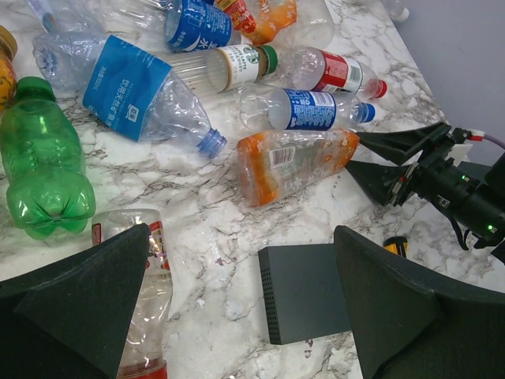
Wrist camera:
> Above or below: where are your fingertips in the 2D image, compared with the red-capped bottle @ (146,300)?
Above.
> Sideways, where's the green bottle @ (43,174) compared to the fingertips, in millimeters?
155 mm to the left.
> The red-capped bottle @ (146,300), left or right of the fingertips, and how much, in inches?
3.3 in to the left.
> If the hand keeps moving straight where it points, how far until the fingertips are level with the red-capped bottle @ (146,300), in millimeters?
~14 mm.
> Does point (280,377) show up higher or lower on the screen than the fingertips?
Lower.
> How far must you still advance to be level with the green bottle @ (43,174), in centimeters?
~8.1 cm.
